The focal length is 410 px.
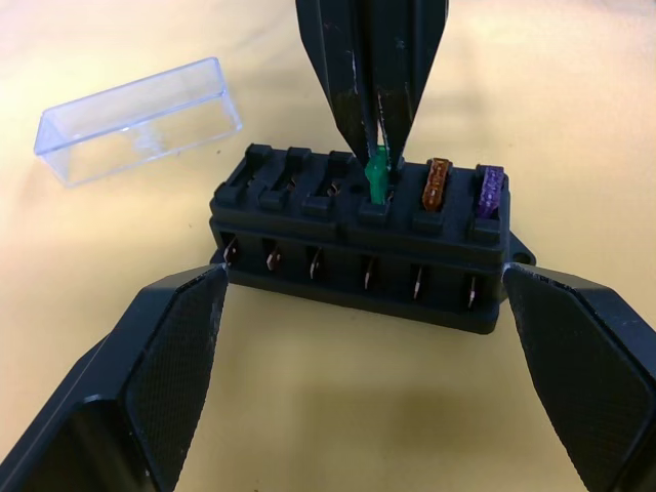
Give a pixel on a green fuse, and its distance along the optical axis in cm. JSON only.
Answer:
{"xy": [378, 176], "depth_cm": 12.2}

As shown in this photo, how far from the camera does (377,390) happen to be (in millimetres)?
118

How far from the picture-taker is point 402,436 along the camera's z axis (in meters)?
0.109

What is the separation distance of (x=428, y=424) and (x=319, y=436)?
0.100 feet

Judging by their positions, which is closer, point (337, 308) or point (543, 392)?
point (543, 392)

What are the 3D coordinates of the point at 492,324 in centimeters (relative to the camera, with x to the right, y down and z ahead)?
(4.9, 2.4, 12.1)

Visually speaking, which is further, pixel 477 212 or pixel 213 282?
pixel 477 212

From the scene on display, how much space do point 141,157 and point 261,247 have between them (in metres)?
0.106

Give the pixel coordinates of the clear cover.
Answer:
(138, 121)

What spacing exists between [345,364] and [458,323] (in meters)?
0.037

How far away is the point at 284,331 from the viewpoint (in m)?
0.135

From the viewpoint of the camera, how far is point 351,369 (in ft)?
0.405

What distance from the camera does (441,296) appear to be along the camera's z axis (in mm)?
125

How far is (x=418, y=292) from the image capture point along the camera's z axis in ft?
0.418

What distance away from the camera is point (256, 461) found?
10.8cm

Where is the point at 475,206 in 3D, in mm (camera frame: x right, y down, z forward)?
(44, -12, 120)

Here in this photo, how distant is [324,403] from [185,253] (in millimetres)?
84

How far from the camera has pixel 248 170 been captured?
148mm

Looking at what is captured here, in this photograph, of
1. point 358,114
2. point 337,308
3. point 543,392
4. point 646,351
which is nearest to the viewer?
point 646,351
